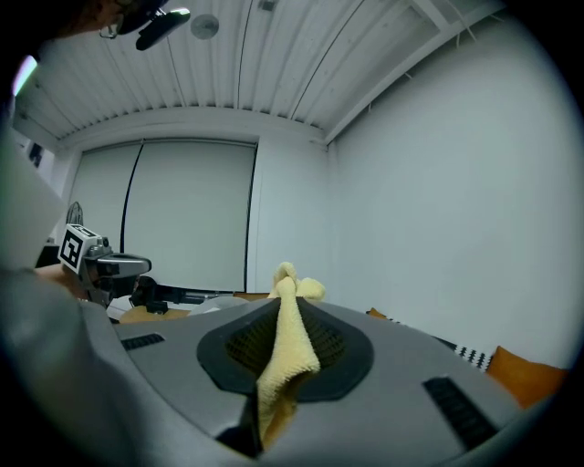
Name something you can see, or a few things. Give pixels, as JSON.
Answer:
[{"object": "cloth", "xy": [287, 342]}]

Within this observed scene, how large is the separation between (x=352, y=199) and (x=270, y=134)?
1413mm

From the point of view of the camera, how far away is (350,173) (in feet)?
5.01

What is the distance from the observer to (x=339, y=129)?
1.54 m

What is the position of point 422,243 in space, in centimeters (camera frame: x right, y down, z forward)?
(90.2, 8.9, 76.0)

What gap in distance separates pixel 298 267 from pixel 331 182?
4.034ft

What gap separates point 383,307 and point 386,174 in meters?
1.18

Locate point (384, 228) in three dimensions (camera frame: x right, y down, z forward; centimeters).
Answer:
(79.6, -1.8, 108.2)

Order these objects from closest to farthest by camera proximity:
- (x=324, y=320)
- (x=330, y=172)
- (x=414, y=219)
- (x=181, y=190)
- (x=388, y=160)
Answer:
1. (x=324, y=320)
2. (x=414, y=219)
3. (x=388, y=160)
4. (x=181, y=190)
5. (x=330, y=172)

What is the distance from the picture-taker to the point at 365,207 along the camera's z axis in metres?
1.30

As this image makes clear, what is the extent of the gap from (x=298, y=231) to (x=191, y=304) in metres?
1.66

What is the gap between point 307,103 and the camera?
1370mm

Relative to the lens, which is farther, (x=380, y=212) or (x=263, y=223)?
(x=263, y=223)

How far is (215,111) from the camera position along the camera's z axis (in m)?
1.39

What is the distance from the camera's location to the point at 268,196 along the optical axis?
1599 millimetres

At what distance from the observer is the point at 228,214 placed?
158.7cm

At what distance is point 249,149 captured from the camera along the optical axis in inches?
68.67

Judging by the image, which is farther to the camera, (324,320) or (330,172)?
(330,172)
